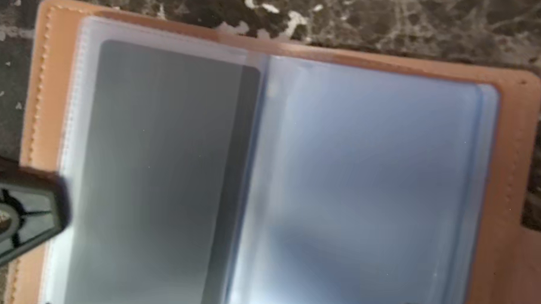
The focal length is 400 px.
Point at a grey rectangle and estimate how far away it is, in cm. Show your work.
Position in the image: (172, 107)
Opposite edges: (80, 175), (239, 201)
Apparent size = sqrt((239 - 80)**2 + (201 - 175)**2) = 161 px
Actual size ~ 5.3 cm
Distance = focal length * actual size / apparent size = 400 * 5.3 / 161 = 13.2 cm
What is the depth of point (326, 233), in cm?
13.0
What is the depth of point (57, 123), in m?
0.124
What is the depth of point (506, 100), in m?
0.116
